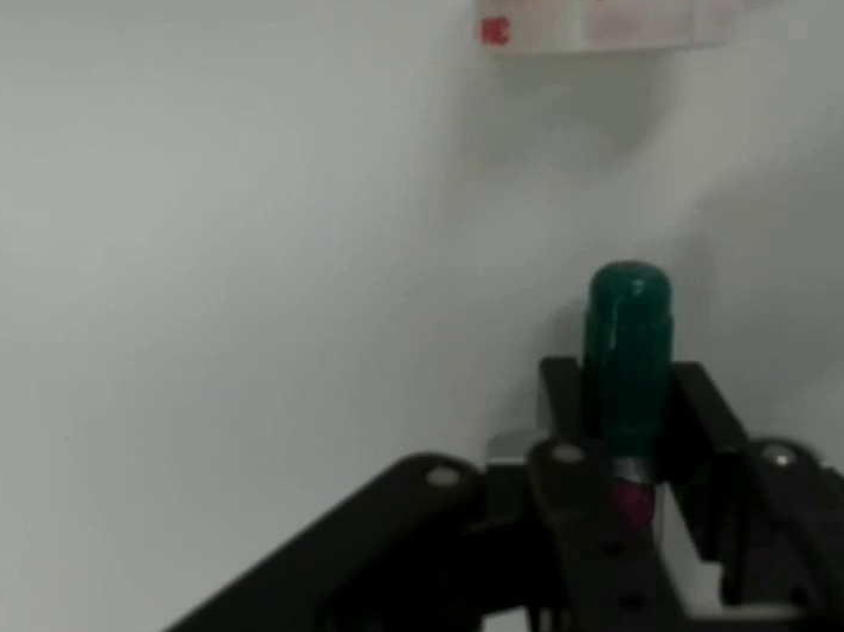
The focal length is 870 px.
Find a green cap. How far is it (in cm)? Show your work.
Location: (626, 339)
Opposite edges: (628, 262), (628, 458)
Span in pixels = 458 - 262 = 196 px
Physical span ~ 3.8 cm
Depth = focal length * physical span / span in pixels = 870 * 3.8 / 196 = 16.9 cm
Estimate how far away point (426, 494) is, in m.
0.12
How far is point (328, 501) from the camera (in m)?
0.22
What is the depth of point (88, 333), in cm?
21.3
